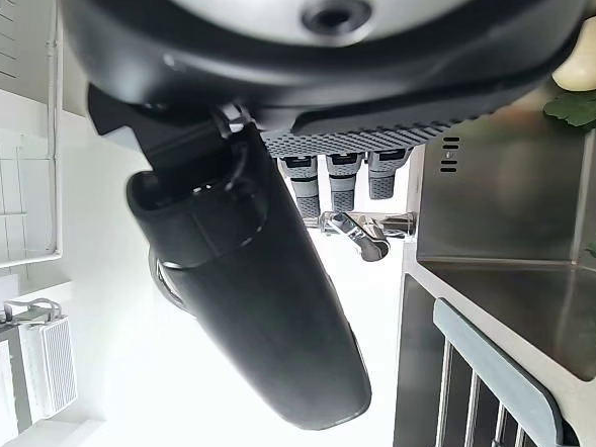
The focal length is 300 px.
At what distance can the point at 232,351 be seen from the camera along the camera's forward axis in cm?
7.2

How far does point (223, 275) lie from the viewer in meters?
0.062

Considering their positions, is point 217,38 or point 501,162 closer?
point 217,38

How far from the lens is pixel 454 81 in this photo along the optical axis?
0.172 ft

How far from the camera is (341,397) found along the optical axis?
0.082 meters

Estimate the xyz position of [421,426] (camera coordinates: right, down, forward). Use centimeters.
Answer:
(19.2, 31.6, 46.0)

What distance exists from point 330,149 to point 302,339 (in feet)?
0.217

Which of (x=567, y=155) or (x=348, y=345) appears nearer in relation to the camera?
(x=348, y=345)

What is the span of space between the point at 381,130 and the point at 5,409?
2029 mm

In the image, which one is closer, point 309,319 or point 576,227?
point 309,319

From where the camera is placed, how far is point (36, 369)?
1476 millimetres

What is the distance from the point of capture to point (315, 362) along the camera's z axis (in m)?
0.074

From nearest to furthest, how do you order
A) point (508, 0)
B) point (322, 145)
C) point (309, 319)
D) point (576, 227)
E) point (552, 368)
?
point (508, 0)
point (309, 319)
point (322, 145)
point (552, 368)
point (576, 227)

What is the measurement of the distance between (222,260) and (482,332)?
0.812 ft

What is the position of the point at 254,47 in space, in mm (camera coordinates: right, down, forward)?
(-6, -25, 45)

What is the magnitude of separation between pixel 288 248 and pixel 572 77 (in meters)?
0.436

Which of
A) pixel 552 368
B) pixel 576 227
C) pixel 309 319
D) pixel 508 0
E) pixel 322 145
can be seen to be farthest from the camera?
pixel 576 227

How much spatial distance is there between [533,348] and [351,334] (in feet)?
0.521

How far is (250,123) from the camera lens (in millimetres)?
61

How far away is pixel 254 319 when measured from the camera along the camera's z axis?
0.220 feet

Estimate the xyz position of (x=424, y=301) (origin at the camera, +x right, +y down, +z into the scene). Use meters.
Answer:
(0.189, 0.117, 0.448)

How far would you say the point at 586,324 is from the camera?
8.00 inches

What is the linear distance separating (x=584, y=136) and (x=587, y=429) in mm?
375
